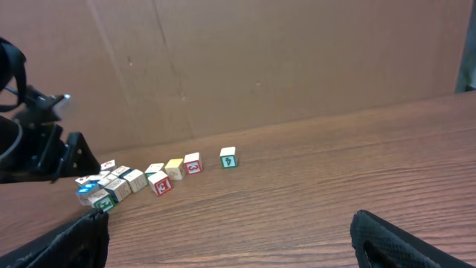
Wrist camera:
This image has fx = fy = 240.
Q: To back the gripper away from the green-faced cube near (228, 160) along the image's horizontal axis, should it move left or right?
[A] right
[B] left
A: A
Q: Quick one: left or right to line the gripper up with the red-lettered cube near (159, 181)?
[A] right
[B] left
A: B
